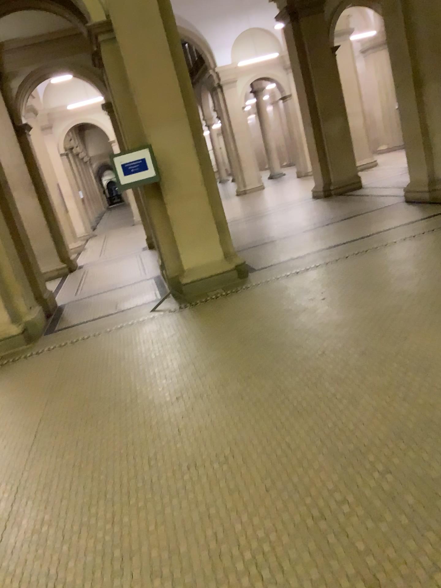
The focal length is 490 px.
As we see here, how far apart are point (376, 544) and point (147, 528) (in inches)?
38.0

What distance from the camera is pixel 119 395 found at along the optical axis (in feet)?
11.8

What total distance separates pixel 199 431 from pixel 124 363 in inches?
63.4

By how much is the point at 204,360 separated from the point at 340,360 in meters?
1.10

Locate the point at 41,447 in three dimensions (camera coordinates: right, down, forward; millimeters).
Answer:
(-1125, 1014, 3082)

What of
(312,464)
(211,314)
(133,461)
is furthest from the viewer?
(211,314)

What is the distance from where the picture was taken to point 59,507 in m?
2.43

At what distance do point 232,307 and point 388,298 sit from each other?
61.6 inches

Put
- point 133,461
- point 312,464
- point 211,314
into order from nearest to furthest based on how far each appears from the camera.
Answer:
point 312,464 → point 133,461 → point 211,314

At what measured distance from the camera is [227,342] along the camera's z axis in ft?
13.4

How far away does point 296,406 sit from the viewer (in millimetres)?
2785

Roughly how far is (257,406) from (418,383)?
2.99 ft

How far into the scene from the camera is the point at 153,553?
197 cm

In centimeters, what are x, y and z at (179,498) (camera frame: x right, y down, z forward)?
(-19, 98, 226)

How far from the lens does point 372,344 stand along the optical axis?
3295 mm

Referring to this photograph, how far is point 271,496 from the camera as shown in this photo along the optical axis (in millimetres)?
2117

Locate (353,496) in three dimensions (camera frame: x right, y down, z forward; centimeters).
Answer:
(55, 85, 199)

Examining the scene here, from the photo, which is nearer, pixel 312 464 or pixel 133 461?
pixel 312 464

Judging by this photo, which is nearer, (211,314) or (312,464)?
(312,464)

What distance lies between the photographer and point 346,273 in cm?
499

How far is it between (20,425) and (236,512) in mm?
2061

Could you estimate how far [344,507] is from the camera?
1940 millimetres
